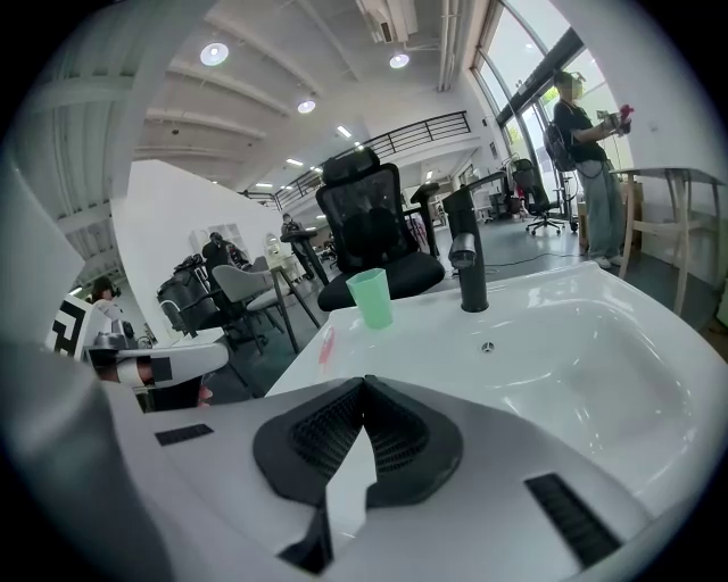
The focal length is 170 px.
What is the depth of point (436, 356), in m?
0.195
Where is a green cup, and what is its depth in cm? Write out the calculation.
Location: (370, 297)
Edges: (356, 304), (389, 295)
Apparent span = √((389 − 356)² + (304 − 295)²) = 34 px
True span ≈ 5.5 cm
Distance from the camera = focal length × true span ÷ apparent span = 170 × 5.5 ÷ 34 = 27.5 cm
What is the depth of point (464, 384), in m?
0.145
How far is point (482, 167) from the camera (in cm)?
361.1
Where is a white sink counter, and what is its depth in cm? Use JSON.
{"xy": [410, 342], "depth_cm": 23.6}
